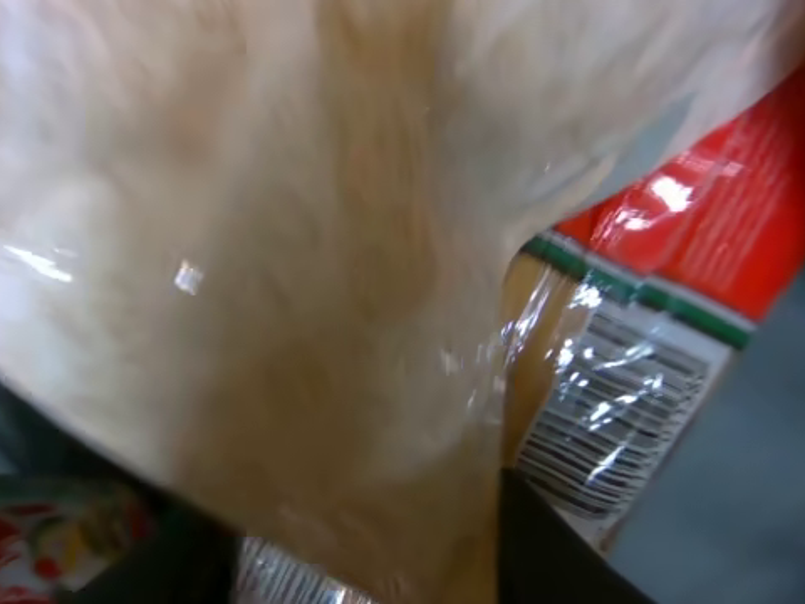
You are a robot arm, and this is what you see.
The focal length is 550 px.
Question: If the end effector wanted to touch the printed box at (2, 546), how should it shift along each of its own axes? I need it in inches. No need to be exact.
Answer: left 3, then down 1, then forward 0

Question: whats the distance gripper tips -> the barcode label at (619, 390)
I need it in inches. No need to be exact. Number only.
Answer: 2

Question: Tell me if the red label at (725, 218) is further right than the fingers. Return a boolean.
Answer: True

